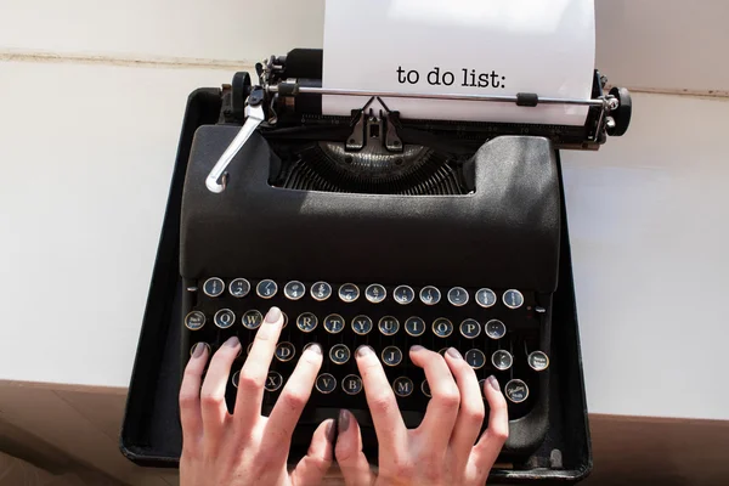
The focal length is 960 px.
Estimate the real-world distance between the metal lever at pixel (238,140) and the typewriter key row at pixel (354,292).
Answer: 13.3cm
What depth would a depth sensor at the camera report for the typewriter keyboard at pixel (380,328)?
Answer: 65.7cm
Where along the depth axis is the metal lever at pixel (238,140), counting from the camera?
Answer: 66.7cm
